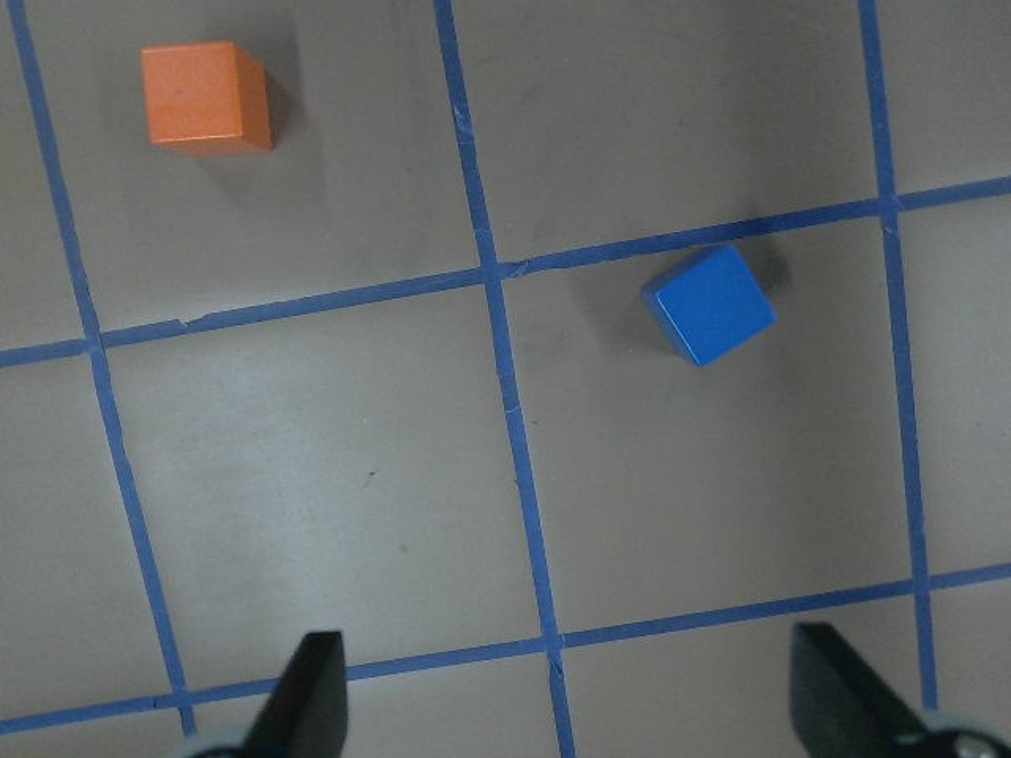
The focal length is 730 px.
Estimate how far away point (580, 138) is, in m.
0.428
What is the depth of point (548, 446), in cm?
45.5
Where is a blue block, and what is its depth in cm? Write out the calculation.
Location: (706, 303)
Edges: (665, 332), (752, 277)
Size in the image = sqrt((752 - 665)^2 + (332 - 277)^2) = 103 px
Real size ≈ 5.3 cm
Depth = focal length * real size / size in the image = 730 * 5.3 / 103 = 37.6 cm
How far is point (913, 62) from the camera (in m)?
0.419
